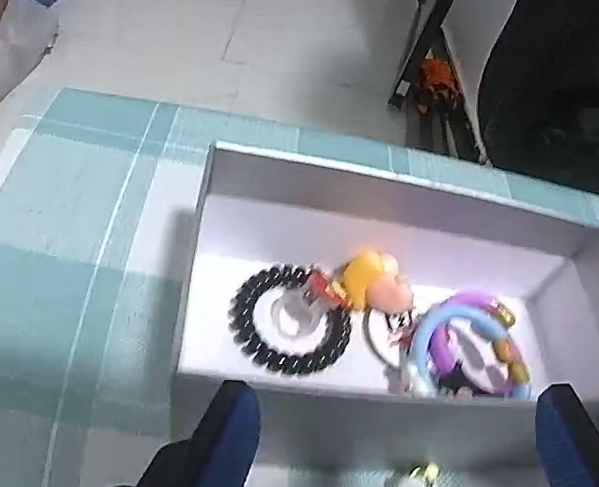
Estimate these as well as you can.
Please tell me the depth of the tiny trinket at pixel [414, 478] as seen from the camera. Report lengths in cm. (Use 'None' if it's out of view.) 18.1 cm.
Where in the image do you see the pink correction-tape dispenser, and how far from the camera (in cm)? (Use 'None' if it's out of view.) None
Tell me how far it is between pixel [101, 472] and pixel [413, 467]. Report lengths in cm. 11.5 cm.
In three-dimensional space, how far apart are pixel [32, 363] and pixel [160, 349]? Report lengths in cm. 5.2 cm.
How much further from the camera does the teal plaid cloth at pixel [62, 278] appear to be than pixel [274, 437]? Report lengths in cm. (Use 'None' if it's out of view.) 5.0 cm.
